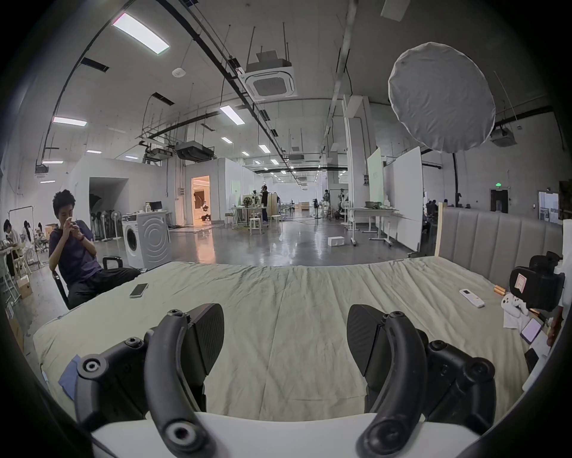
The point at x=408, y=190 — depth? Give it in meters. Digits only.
2.525
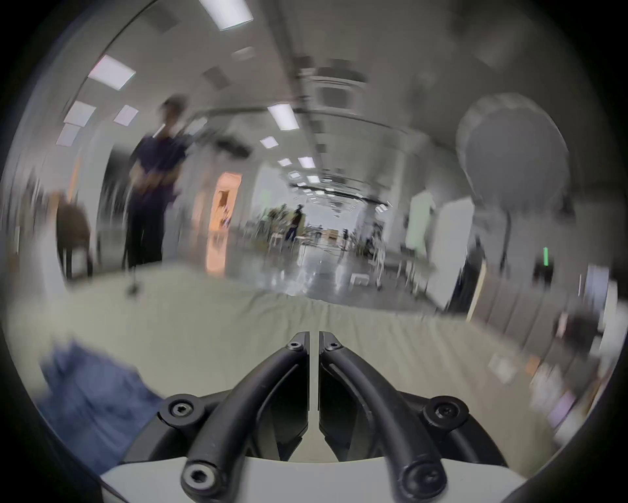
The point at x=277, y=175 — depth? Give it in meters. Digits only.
6.285
